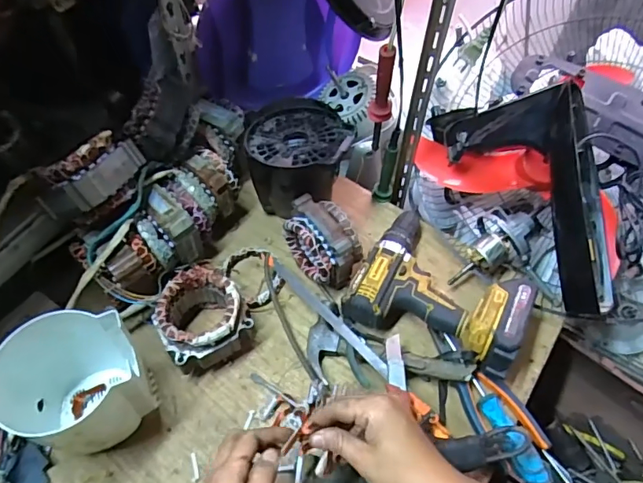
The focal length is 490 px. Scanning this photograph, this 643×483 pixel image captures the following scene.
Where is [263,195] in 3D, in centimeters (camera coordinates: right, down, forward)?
(-8.3, -6.6, 71.1)

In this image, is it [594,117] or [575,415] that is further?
[575,415]

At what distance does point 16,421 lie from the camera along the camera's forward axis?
0.529 meters

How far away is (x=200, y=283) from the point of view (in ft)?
2.021

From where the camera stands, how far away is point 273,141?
641mm

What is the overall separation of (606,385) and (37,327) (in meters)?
0.807

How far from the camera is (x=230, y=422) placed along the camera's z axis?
59.3 cm

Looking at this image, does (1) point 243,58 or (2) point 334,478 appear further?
(1) point 243,58

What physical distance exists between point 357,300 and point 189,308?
22.3 cm

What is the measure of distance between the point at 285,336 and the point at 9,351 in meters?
0.305

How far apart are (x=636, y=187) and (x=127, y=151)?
0.656m

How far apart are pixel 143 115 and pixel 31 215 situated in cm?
18.7

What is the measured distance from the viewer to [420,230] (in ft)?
2.391

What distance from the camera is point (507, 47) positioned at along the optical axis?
906 millimetres

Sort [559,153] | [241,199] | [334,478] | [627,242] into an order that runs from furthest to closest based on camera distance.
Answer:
[241,199] → [627,242] → [559,153] → [334,478]

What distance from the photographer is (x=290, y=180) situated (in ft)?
2.273

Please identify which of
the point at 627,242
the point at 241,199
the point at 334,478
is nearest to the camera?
the point at 334,478

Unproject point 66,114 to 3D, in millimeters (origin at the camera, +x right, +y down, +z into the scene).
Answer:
(-342, -170, 661)

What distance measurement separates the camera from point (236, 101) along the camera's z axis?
809mm

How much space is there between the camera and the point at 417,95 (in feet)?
2.015

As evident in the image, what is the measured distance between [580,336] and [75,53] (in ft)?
2.772

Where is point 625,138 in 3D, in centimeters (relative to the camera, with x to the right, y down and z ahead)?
(41.0, -13.9, 66.4)

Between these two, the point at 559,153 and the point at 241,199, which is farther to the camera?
the point at 241,199
